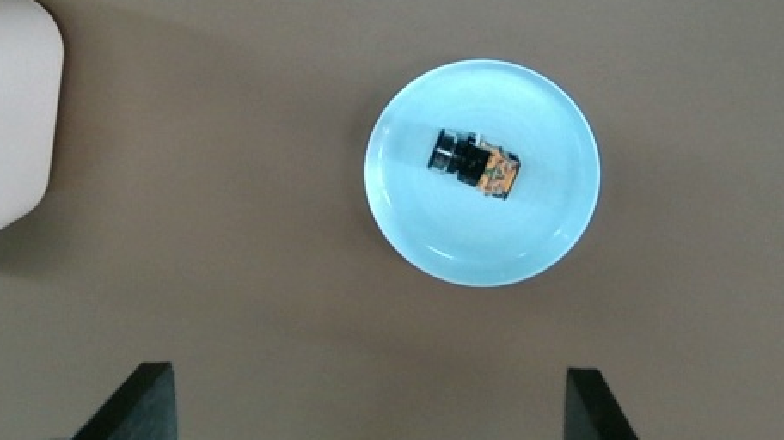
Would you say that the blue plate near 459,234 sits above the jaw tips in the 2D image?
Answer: Yes.
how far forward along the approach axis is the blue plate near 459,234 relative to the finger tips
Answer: About 38.3 cm, forward only.
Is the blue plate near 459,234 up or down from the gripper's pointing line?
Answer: It's down.
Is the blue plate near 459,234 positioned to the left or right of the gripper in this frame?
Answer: Easy: right.
